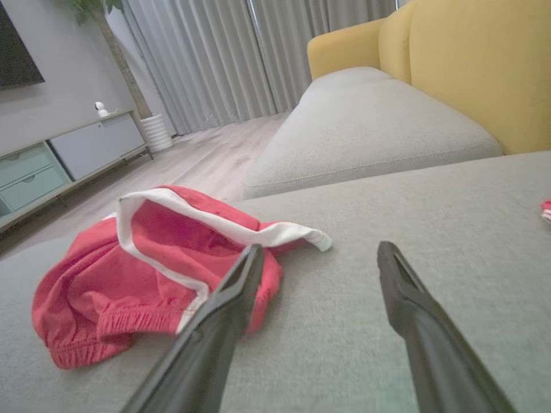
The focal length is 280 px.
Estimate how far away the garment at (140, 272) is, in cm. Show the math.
Real span ≈ 23.6 cm
Opposite edges: (35, 294), (325, 235)
Span in pixels = √((325 − 35)² + (294 − 235)²) = 296 px
Depth = focal length × real span / span in pixels = 280 × 23.6 / 296 = 22.3 cm
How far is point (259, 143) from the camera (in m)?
2.355
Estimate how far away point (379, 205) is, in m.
0.313
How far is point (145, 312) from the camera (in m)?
0.201
